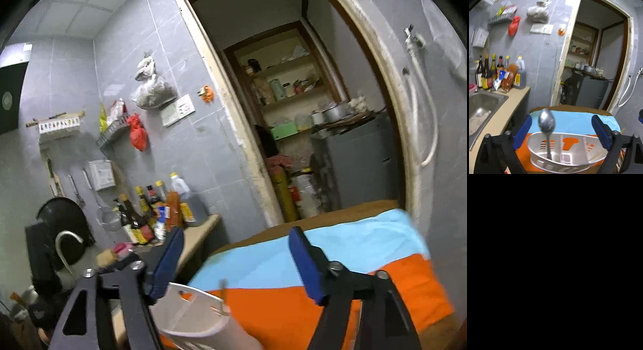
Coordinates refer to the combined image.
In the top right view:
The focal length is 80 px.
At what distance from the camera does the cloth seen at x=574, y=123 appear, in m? It's roughly 0.351 m from the lens.
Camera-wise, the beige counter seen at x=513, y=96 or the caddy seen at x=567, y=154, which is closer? The caddy is closer.
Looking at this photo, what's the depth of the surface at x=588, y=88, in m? 1.123 m, roughly.
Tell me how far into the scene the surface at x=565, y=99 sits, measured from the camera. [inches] 68.5 in from the camera.
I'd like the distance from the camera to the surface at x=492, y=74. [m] 0.532 m, roughly.
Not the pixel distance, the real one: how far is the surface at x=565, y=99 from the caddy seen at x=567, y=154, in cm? 156.0 cm
